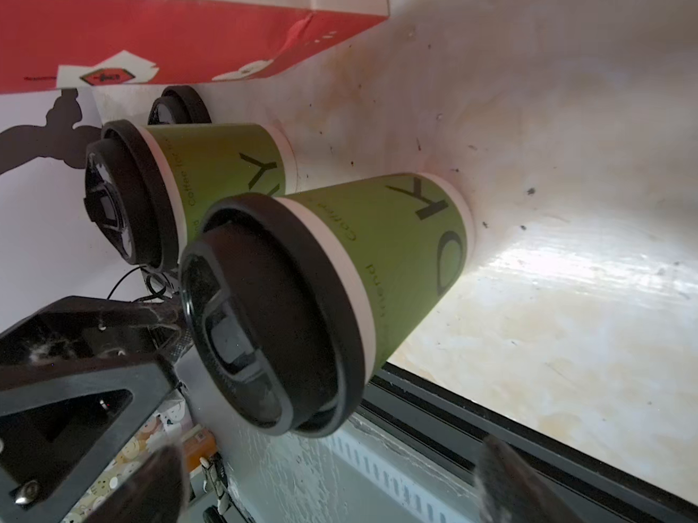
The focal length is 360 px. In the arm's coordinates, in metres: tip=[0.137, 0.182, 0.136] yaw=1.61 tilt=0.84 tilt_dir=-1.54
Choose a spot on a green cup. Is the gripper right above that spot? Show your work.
Green cup: at (316, 274)
Where the gripper would land: (523, 283)
Gap right in the image ≈ -0.023 m
Gap up in the image ≈ 0.037 m
Image right, in the arm's axes = (cos(yaw), sin(yaw)) = (cos(1.61), sin(1.61)) = (-0.039, 0.999)
Image up, in the arm's axes = (-sin(yaw), cos(yaw)) = (-0.999, -0.039)
Move = gap right × image right + gap up × image up = -0.023 × (-0.039, 0.999) + 0.037 × (-0.999, -0.039) = (-0.036, -0.024) m
Goal = tip + move = (0.137, 0.182) + (-0.036, -0.024) = (0.101, 0.158) m
Distance to move = √((-0.036)² + (-0.024)²) = 0.043 m
Lined up (within 0.02 m)? 0.043 ≥ 0.02, so no
